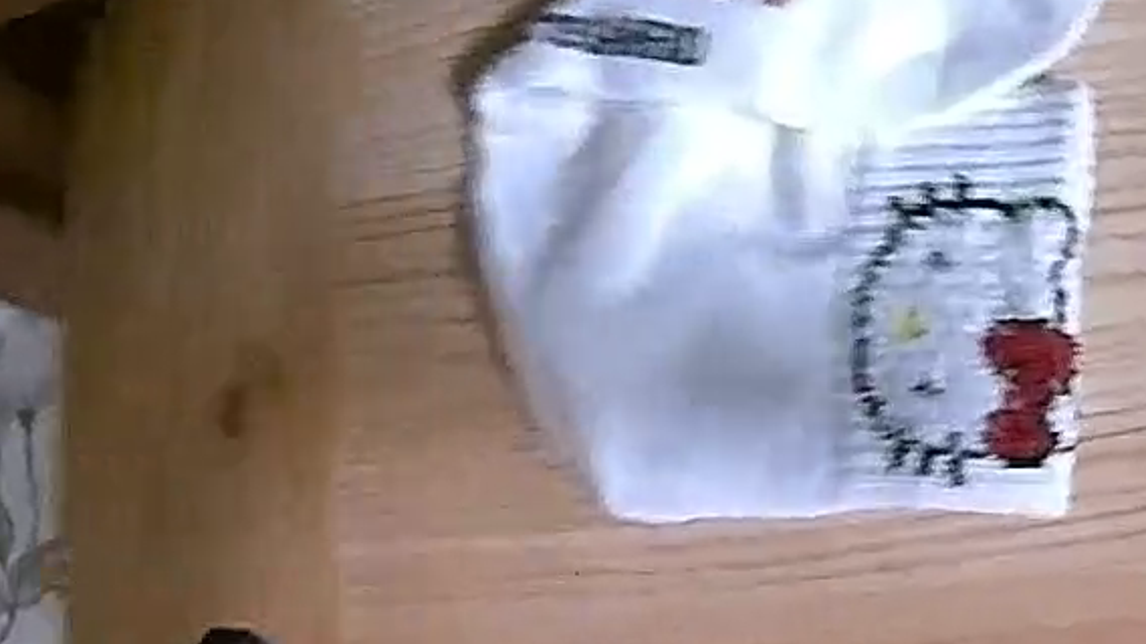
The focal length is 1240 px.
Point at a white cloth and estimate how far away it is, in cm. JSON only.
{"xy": [777, 190], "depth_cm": 20.0}
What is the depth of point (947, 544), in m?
0.190
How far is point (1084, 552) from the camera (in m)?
0.186
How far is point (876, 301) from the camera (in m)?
0.192
